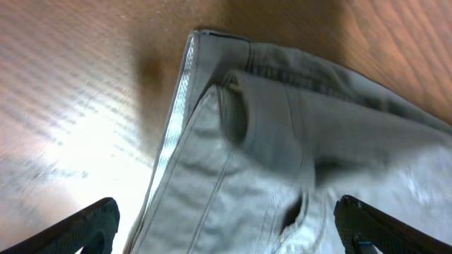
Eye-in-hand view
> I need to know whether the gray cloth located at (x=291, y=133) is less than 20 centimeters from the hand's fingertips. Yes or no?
Yes
